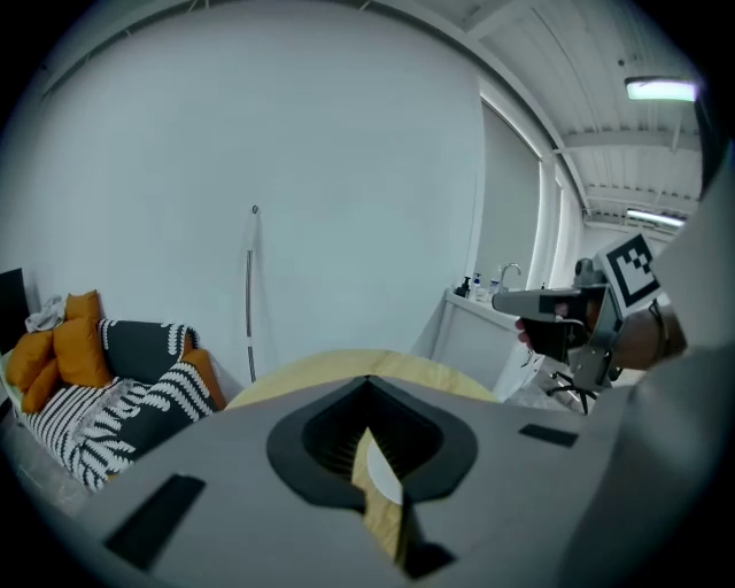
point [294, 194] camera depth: 59.5 cm.
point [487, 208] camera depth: 104.6 cm.
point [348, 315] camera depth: 80.9 cm.
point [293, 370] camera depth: 38.6 cm.
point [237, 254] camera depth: 58.1 cm.
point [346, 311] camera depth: 80.0 cm.
